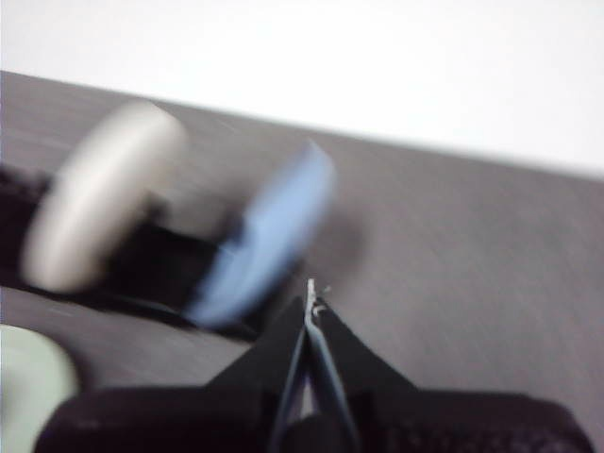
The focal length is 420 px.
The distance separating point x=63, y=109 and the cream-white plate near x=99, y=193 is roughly 50 centimetres.
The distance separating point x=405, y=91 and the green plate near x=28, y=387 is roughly 61 centimetres.
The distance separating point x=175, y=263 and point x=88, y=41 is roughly 50 centimetres.
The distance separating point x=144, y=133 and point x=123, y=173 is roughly 4 centimetres.
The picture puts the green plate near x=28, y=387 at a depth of 36 centimetres.
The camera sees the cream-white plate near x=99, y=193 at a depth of 33 centimetres.
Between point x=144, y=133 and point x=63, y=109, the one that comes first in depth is point x=144, y=133.
